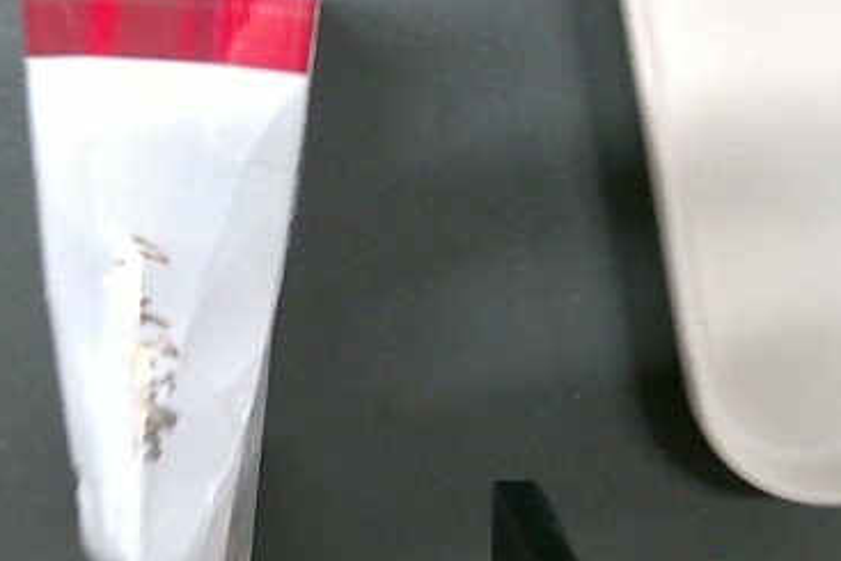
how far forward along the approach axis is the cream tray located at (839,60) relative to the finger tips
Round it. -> ~0.06 m
